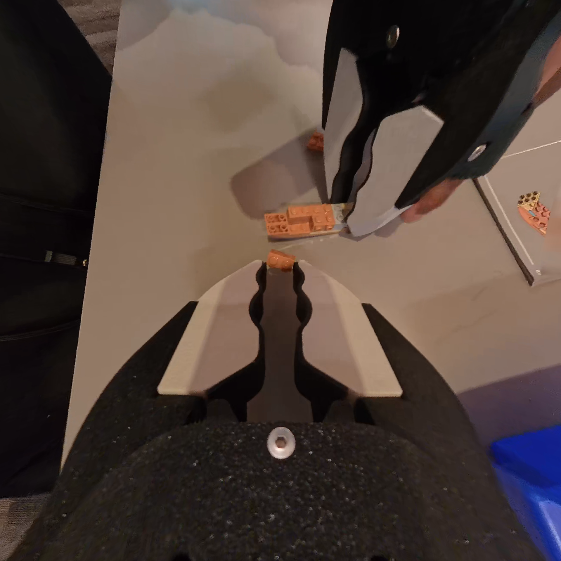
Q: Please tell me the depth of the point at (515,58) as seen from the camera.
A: Close to 6.3 centimetres.
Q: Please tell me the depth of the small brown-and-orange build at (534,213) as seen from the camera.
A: Close to 16.8 centimetres.
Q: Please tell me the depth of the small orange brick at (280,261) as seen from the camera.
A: Close to 14.1 centimetres.
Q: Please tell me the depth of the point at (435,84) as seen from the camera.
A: Close to 8.2 centimetres.
